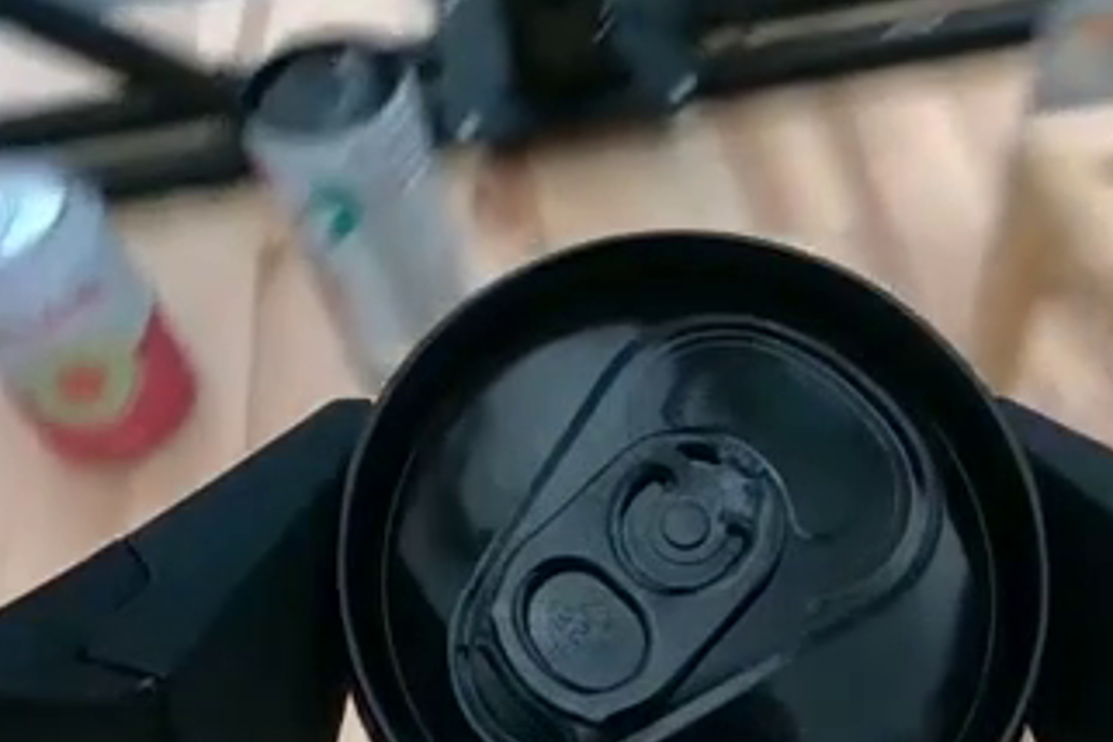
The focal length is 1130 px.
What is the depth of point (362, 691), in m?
0.081
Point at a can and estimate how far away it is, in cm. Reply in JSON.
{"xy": [43, 292], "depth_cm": 39.2}
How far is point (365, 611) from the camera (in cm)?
8.5
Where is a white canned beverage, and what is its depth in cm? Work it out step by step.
Pixel: (334, 98)
Edges: (296, 235), (435, 165)
Apparent span = √((435 − 296)² + (235 − 165)²) = 156 px
Actual span ≈ 5.3 cm
Distance = focal length × actual span / apparent span = 1130 × 5.3 / 156 = 38.4 cm
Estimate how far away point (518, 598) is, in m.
0.084
